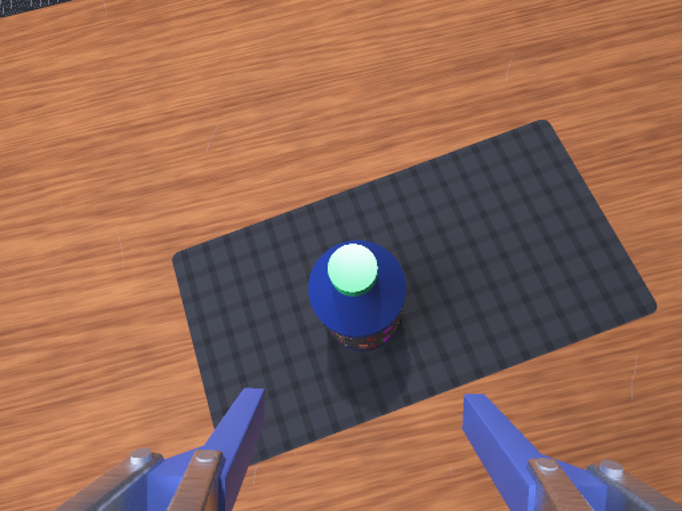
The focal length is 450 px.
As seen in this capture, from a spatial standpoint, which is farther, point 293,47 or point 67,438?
point 293,47

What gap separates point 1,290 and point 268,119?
333 millimetres

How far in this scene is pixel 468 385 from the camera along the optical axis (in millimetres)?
407

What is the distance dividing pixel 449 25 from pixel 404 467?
0.472 m

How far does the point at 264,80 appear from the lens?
52.2 cm

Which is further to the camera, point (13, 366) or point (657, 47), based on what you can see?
point (657, 47)

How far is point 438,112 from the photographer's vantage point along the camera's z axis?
0.491 m

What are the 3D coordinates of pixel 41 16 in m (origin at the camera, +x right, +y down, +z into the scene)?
(-0.382, -0.305, 0.579)

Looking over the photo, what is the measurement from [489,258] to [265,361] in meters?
0.235

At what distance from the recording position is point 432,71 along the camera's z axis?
0.507 metres

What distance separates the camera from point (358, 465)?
39.5 centimetres

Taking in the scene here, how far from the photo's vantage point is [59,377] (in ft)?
1.445

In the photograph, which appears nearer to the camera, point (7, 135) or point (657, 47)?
point (657, 47)

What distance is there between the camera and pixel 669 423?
0.385 meters

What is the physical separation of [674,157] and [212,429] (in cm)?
52.0

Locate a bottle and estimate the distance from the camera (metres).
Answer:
(354, 281), 0.271 metres

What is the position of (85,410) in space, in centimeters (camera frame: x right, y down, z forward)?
(-24.1, 14.7, 42.9)

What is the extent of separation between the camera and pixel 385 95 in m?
0.503
